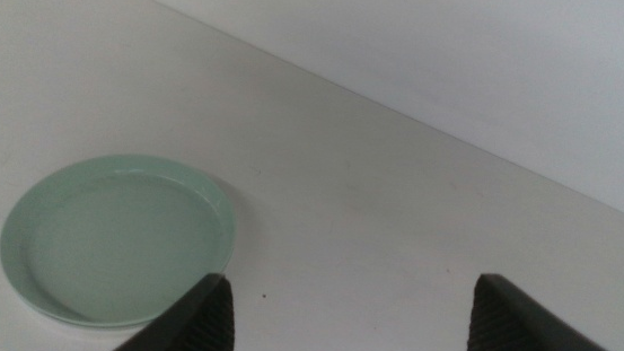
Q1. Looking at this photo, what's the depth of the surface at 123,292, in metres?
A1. 0.430

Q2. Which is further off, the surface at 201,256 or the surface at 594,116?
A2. surface at 594,116

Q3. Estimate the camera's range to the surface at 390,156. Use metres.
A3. 0.619

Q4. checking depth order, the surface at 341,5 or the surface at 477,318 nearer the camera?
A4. surface at 477,318

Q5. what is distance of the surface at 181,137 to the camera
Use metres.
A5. 0.574

